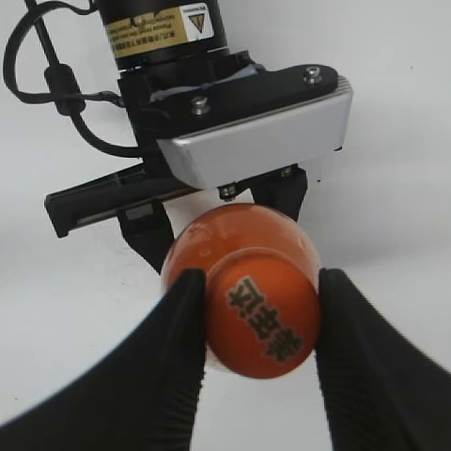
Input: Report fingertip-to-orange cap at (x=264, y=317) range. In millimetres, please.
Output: 11 millimeters
